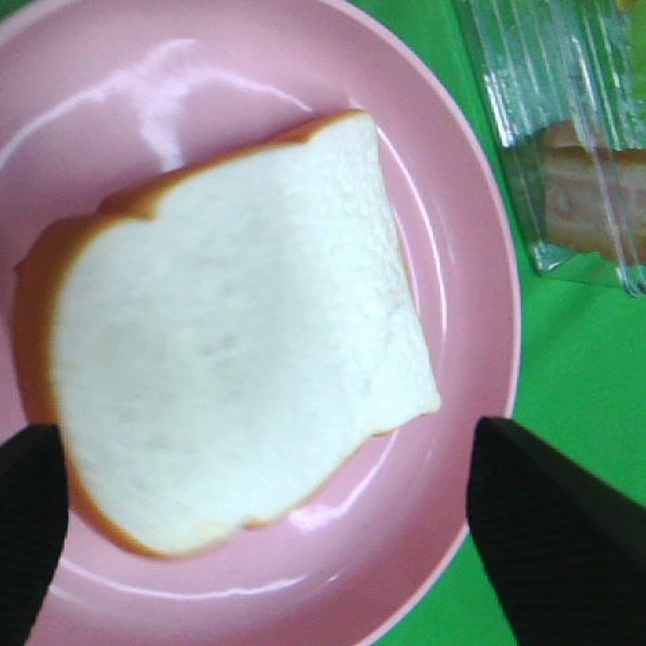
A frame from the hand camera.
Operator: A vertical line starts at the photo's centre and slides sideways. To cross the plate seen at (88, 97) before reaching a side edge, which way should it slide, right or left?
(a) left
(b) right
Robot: (a) left
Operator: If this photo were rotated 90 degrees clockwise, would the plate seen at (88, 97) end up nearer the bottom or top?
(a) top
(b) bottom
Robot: (a) top
